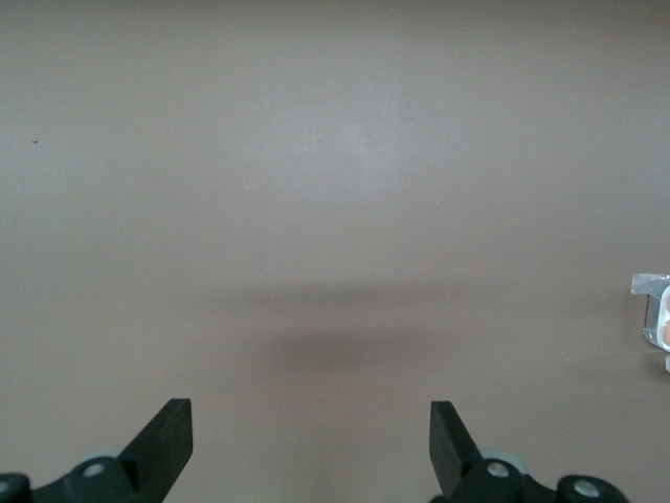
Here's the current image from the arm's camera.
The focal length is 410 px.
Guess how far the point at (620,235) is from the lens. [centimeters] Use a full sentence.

The depth of the point at (620,235) is 58 cm.

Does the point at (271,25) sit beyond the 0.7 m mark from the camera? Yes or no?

no

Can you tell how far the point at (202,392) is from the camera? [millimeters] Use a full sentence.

The point at (202,392) lies at roughly 630 mm from the camera.

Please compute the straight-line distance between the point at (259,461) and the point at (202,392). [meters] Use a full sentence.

Between the point at (259,461) and the point at (202,392), the distance is 0.14 m.

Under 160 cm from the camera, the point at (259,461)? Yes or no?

yes

